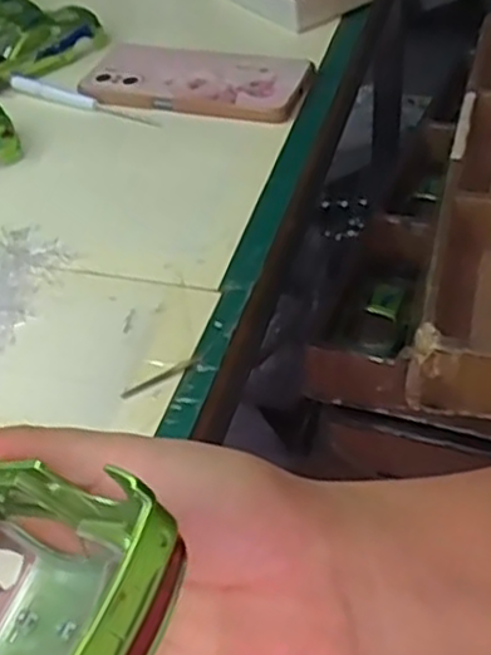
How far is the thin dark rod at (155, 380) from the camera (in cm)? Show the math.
Opposite edges: (121, 397), (199, 358)
True span across the view ~ 4.3 cm
Span in pixels = sqrt((199 - 121)**2 + (397 - 358)**2) = 87 px
Focal length ~ 850 px
Depth = focal length * true span / span in pixels = 850 * 4.3 / 87 = 42.0 cm
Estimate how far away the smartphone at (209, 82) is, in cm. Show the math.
Opposite edges: (88, 73), (302, 92)
True span across the view ~ 15.6 cm
Span in pixels = sqrt((302 - 88)**2 + (92 - 73)**2) = 215 px
Depth = focal length * true span / span in pixels = 850 * 15.6 / 215 = 61.7 cm
